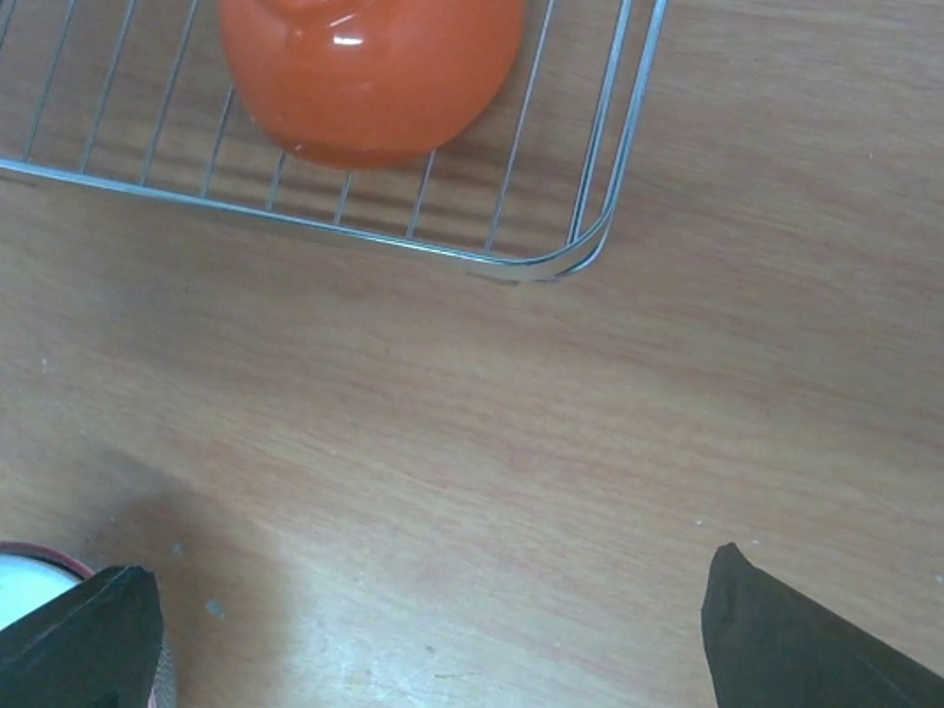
Input: Is it a move to the right to line the TCP up with the orange bowl at x=368, y=48?
Output: No
Input: how far is the dish rack at x=59, y=64 in front of gripper along the direction its pointing
Report lengths in cm.
Output: The dish rack at x=59, y=64 is 29.0 cm ahead.
Input: Robot self-check: advance 9 cm in gripper direction; still short of the orange bowl at x=368, y=48?
Output: Yes
Input: Aligning with the dish rack at x=59, y=64. Lateral correction? Vertical correction? Report lengths in cm.
Output: 18.3 cm left and 5.6 cm up, roughly.
Input: What's the gripper-frame vertical offset between the gripper's line and the orange bowl at x=368, y=48? Report lengths in cm.
Output: Around 6.5 cm up, I think.
